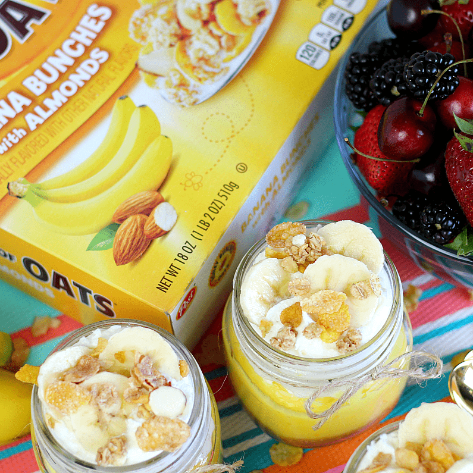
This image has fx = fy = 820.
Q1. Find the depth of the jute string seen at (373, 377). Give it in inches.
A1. 13.7

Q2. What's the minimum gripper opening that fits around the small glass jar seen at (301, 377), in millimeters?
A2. 79

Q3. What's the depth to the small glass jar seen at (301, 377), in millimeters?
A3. 342

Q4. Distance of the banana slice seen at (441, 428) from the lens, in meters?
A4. 0.332

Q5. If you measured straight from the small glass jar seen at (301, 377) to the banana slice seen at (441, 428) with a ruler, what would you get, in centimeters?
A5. 6.0

